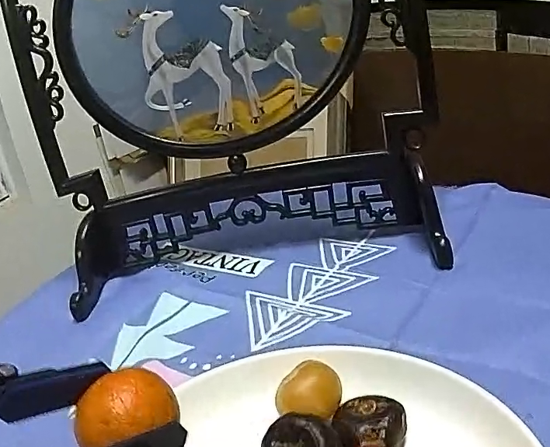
Q1. Looking at this photo, what's the depth of point (531, 68) (cm)?
A1. 93.0 centimetres

Q2. From where this photo was taken, how far away is point (233, 191) (cm)?
A2. 49.0 centimetres

Q3. what is distance of point (224, 8) to the camera
Answer in cm.
A3. 42.2 centimetres

